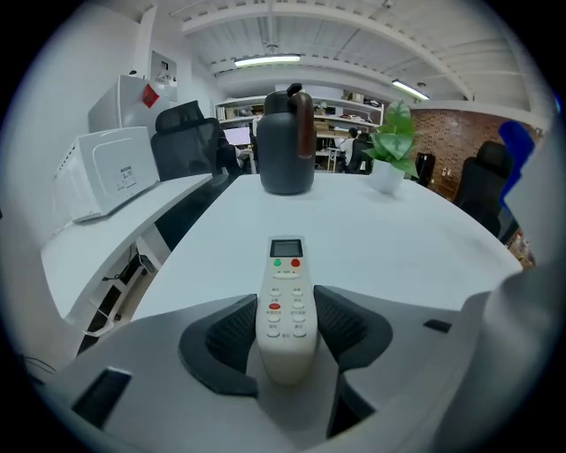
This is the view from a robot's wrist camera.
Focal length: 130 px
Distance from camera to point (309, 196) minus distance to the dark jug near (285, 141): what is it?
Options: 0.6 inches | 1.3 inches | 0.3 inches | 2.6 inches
2.6 inches

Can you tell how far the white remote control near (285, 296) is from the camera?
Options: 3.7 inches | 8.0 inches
3.7 inches

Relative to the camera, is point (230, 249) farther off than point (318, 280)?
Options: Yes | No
Yes

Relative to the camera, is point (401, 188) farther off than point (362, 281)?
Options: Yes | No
Yes

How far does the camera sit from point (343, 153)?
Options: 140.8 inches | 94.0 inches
94.0 inches

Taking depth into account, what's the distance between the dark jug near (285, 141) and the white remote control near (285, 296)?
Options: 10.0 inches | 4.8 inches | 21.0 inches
10.0 inches

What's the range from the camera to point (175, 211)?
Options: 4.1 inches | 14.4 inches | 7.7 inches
14.4 inches

